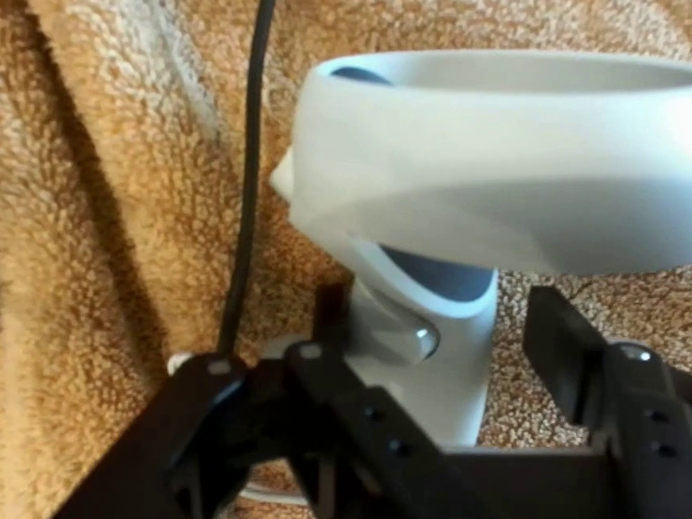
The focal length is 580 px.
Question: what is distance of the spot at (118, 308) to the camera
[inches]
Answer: Roughly 6.0 in

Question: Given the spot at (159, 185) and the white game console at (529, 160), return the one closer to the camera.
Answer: The white game console at (529, 160)

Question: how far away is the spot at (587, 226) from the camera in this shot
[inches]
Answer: Roughly 4.0 in

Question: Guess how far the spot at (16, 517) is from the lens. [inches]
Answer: Roughly 6.1 in

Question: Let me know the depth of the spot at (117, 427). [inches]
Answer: Roughly 5.8 in

